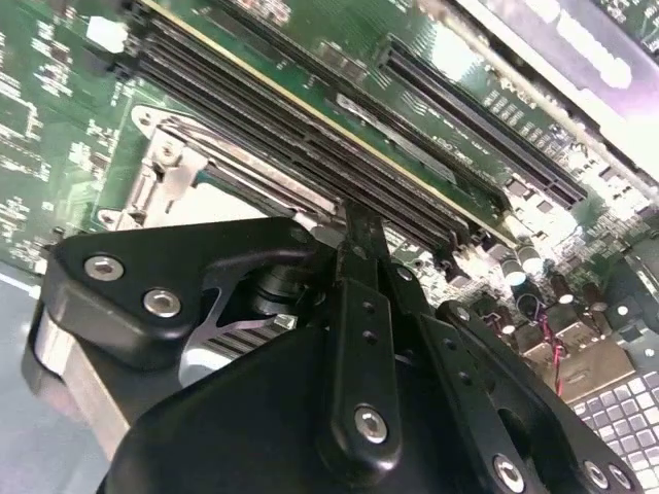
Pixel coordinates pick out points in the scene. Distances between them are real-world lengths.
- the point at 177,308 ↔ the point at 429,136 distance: 0.111 m
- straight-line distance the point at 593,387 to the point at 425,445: 0.146 m
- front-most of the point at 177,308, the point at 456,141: the point at 177,308
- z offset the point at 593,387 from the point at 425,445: 0.104 m
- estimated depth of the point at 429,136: 0.147 m
